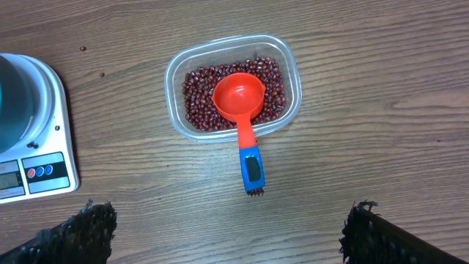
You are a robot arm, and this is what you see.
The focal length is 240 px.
With 51 centimeters more along my pointing direction, would I still be short of the bowl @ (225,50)?
No.
Sideways adjustment for the bowl in cm? Roughly is fine.
1 centimeter to the left.
Are my finger tips less than 50 centimeters off from the scoop?
Yes.
As viewed from the wrist camera, by how much is the bowl above or below the gripper's line in cm? Roughly is fine.
4 centimeters up.
